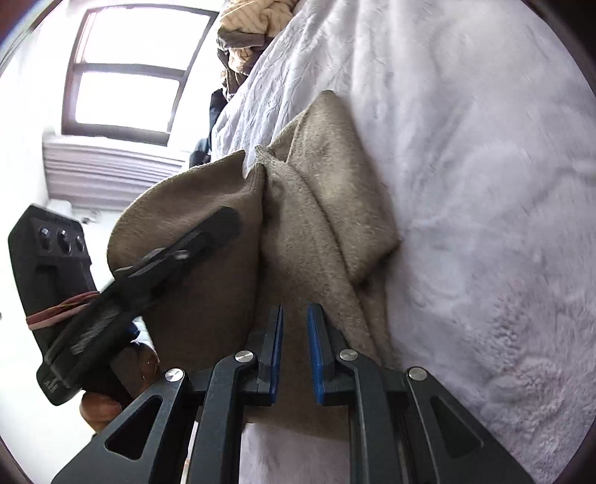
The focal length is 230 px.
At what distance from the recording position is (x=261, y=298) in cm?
14.5

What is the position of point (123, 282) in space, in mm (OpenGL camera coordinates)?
(-79, -13, -85)

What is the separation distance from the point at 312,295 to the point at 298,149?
0.350ft

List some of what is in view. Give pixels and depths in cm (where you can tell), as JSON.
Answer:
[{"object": "window", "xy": [126, 75]}, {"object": "sweater", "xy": [328, 208], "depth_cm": 12.3}]

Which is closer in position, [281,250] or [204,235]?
[204,235]

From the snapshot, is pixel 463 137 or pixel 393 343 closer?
pixel 463 137

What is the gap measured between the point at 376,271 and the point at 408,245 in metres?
0.021

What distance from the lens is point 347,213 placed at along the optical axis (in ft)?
0.367

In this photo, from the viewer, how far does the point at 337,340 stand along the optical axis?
0.280 ft

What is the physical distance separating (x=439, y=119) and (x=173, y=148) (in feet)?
6.901

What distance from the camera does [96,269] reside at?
59.23 inches

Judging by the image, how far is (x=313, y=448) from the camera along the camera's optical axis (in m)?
0.113

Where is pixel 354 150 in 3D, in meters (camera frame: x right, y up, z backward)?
(0.035, 0.059, -0.116)

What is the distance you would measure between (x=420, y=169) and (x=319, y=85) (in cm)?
14.0

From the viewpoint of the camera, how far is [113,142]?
1343 mm

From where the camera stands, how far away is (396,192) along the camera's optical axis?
3.99 inches

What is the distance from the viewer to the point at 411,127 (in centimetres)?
9.0

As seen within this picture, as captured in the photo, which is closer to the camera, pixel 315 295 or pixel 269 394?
pixel 269 394
